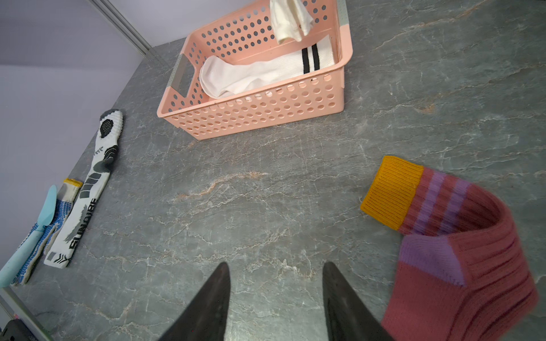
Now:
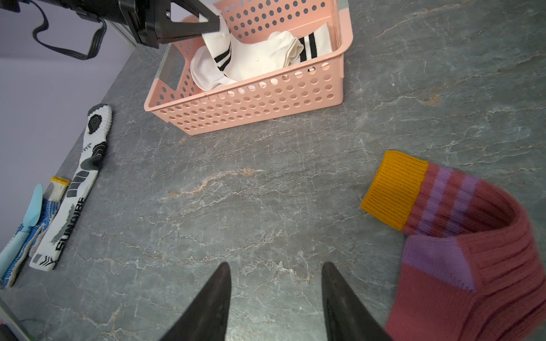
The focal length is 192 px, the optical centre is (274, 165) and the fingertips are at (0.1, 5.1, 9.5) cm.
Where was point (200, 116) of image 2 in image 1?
[209, 122]
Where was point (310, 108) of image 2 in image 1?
[313, 116]
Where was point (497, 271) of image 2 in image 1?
[485, 267]
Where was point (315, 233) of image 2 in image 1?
[317, 233]
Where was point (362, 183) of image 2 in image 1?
[362, 186]
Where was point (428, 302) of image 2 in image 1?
[422, 297]
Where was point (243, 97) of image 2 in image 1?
[250, 105]
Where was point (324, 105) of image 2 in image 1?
[326, 112]
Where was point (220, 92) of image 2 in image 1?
[229, 100]
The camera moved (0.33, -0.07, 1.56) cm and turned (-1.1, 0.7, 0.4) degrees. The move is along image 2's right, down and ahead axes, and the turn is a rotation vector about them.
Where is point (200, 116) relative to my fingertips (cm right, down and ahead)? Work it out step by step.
Match in image 1: (209, 122)
Lens distortion: small
Without the rotation = (209, 122) rotated by (1.1, -0.7, -0.4) degrees = (206, 118)
Parallax in x = 206 - 200 = 6 px, too small to triangulate
Depth ≈ 29.1 cm
Right of the camera ≈ -11.2 cm
Down from the camera ≈ -6.9 cm
From the fingertips = (right, down, depth) - fingertips = (-11.2, -6.9, 29.1) - (0.1, 5.1, 9.5) = (-11.3, -12.0, 19.6) cm
Is that point where the fingertips would close? no
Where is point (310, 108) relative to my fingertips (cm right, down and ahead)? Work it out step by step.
Match in image 1: (313, 116)
Lens distortion: small
Without the rotation = (313, 116) rotated by (1.1, -0.7, -0.4) degrees = (310, 112)
Parallax in y = 112 - 108 = 4 px, too small to triangulate
Depth ≈ 26.3 cm
Right of the camera ≈ 5.1 cm
Down from the camera ≈ -7.2 cm
From the fingertips = (right, down, depth) - fingertips = (5.1, -7.2, 26.3) - (0.1, 5.1, 9.5) = (5.0, -12.3, 16.8) cm
Is that point where the fingertips would close? no
